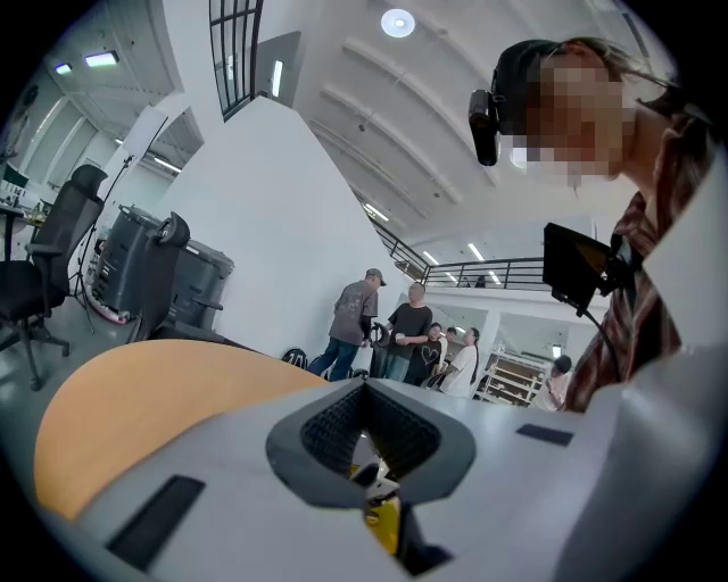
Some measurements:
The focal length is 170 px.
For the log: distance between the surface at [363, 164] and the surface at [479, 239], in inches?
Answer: 186.0 inches
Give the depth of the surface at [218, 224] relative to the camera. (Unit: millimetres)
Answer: 1747 millimetres
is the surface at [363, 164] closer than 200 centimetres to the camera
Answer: no
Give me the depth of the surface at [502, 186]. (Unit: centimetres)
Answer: 369.9 centimetres
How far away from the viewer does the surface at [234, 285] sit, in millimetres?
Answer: 1895 millimetres
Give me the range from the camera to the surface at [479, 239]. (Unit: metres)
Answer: 4.966 metres
